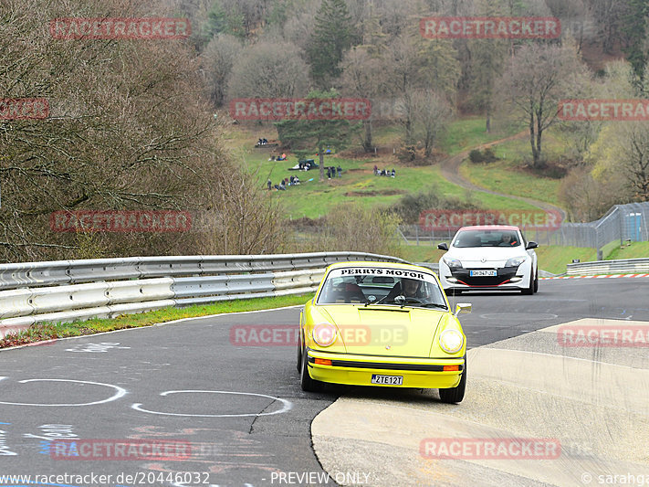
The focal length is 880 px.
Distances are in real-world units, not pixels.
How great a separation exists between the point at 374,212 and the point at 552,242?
21102 millimetres

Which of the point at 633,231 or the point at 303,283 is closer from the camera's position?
the point at 303,283

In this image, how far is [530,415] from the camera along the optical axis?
8.24 metres

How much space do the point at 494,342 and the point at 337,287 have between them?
4.46 m

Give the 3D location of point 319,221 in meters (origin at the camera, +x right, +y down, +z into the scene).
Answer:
(-0.39, -1.87, 75.44)

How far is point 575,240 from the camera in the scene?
64.9 metres

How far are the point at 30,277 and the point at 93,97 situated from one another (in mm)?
13286

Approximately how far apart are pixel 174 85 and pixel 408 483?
1125 inches

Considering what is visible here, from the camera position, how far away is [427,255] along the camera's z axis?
78.0 meters

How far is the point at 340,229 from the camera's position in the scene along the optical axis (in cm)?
5294

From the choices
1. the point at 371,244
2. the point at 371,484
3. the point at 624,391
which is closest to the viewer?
the point at 371,484

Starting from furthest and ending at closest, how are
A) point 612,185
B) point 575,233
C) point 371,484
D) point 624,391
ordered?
point 612,185
point 575,233
point 624,391
point 371,484

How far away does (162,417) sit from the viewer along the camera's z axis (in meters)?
7.12

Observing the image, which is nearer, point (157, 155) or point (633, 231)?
point (157, 155)

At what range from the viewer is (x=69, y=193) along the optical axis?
75.8 feet

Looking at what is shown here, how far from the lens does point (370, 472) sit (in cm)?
573

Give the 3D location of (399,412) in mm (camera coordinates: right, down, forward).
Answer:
(664, 1498, 7831)

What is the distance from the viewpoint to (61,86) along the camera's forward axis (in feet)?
75.7

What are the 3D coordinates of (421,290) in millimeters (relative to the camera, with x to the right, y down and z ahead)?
(1070, 515, 9771)

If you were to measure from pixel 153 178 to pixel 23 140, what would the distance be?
8437 mm

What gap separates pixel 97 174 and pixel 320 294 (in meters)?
14.5

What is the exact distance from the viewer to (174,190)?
28400 millimetres

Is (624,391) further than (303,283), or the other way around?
(303,283)
